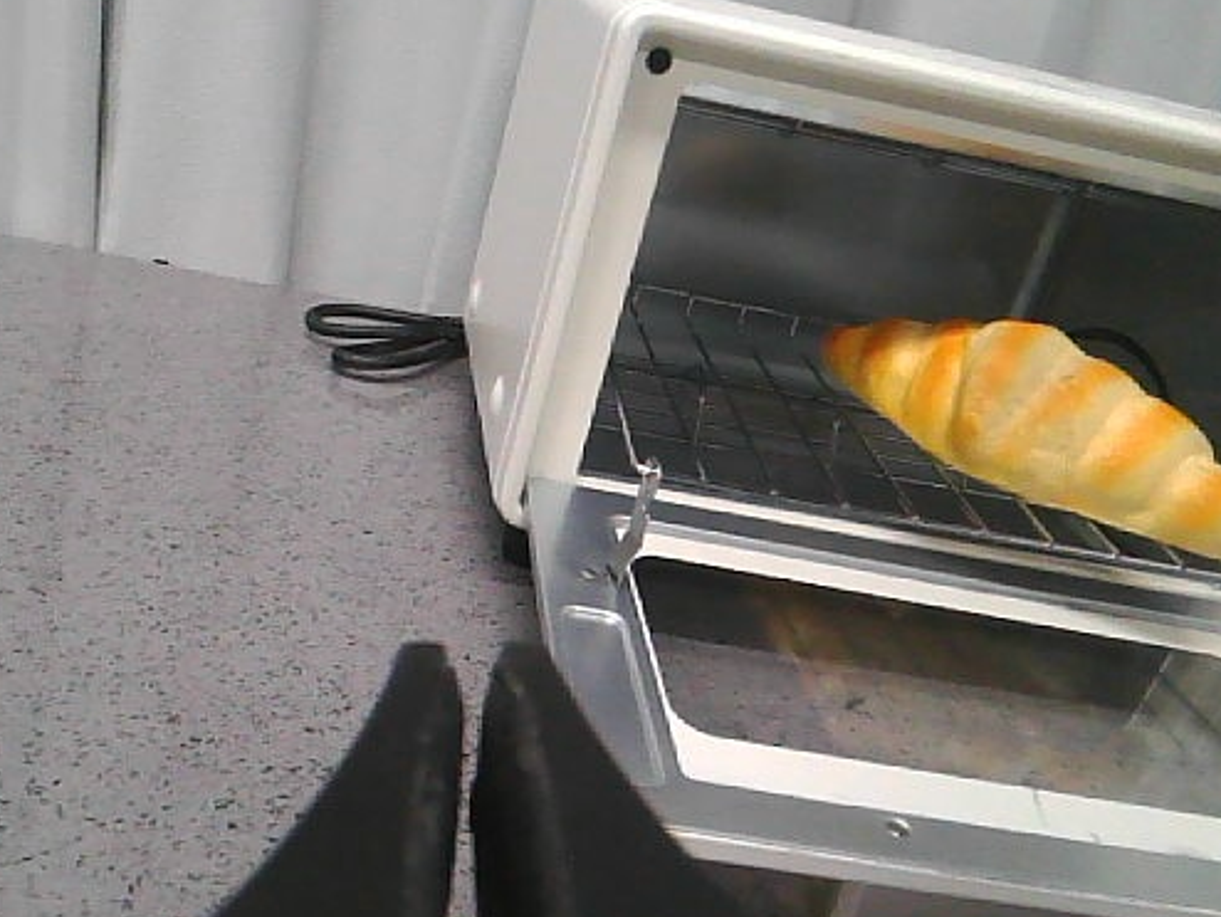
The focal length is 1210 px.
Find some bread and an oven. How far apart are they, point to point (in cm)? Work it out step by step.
Bread: pixel (1034, 416), depth ≈ 40.4 cm
Oven: pixel (898, 683), depth ≈ 43.4 cm
Gap across the image ≈ 10.1 cm
Depth gap = 43.4 - 40.4 = 3.0 cm
Distance = √(gap across the image² + depth gap²) = √(10.1² + 3.0²) = 10.5 cm
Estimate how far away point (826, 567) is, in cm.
41.9
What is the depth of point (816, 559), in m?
0.420
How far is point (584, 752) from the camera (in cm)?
9.0
